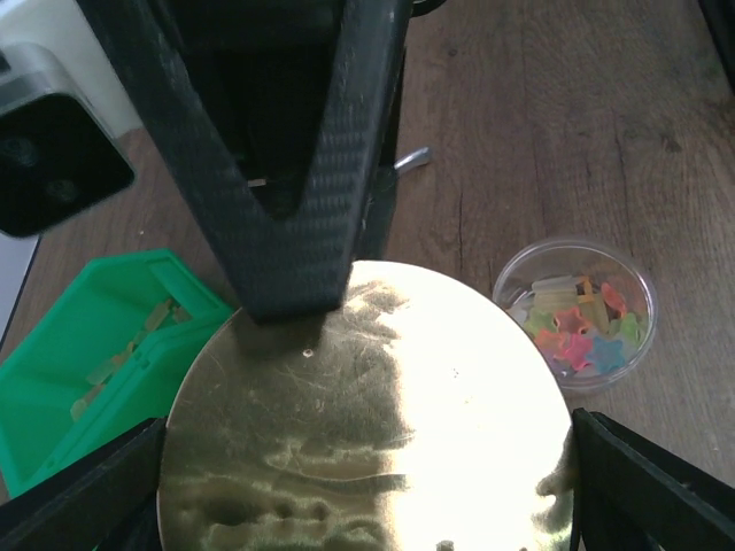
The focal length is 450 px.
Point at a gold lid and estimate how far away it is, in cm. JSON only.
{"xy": [396, 421], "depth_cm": 8.7}
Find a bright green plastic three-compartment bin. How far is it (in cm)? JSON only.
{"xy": [108, 303], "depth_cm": 38.8}
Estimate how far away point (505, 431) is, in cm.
8.8
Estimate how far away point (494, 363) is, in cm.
9.1
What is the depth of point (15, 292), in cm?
54.2
